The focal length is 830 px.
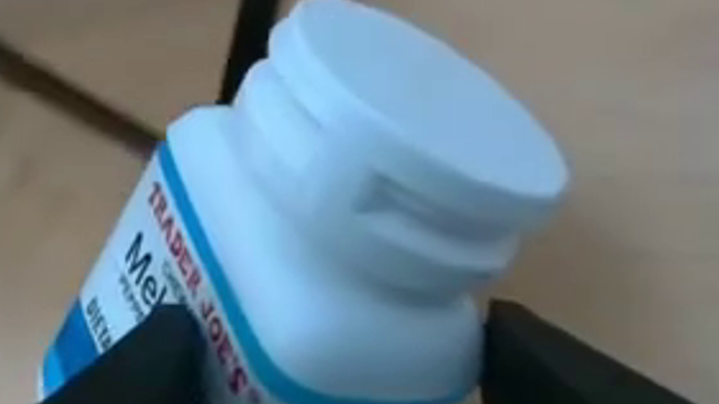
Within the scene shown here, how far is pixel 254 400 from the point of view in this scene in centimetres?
9.6

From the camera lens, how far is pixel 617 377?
86 millimetres

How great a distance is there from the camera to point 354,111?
9.4 cm

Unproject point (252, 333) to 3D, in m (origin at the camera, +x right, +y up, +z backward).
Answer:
(-0.013, -0.015, -0.094)

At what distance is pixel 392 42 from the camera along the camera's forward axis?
11.5 centimetres

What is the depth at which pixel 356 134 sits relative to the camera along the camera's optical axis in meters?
0.093

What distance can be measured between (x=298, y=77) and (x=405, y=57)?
0.066 ft

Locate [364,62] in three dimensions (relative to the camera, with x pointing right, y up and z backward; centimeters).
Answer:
(0.0, 1.7, -10.5)

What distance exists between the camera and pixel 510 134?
108mm

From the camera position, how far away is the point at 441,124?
3.96 inches

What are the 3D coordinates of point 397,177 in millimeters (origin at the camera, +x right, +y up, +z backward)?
(4, 3, -93)

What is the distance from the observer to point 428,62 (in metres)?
0.115

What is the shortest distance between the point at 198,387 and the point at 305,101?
0.119 feet

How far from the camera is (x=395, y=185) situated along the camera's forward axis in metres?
0.093
